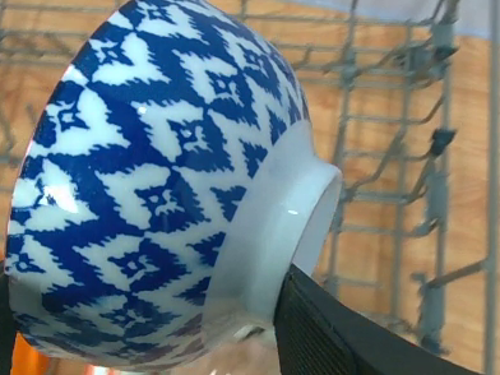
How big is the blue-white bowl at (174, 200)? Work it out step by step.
Physical size: about 9.1 cm
Edge pixels: (107, 365), (245, 26)
Size in the image = sqrt((245 - 107)^2 + (365 - 26)^2) = 366 px
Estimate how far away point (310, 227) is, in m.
0.135
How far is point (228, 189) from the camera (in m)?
0.119
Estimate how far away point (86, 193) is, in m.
0.112
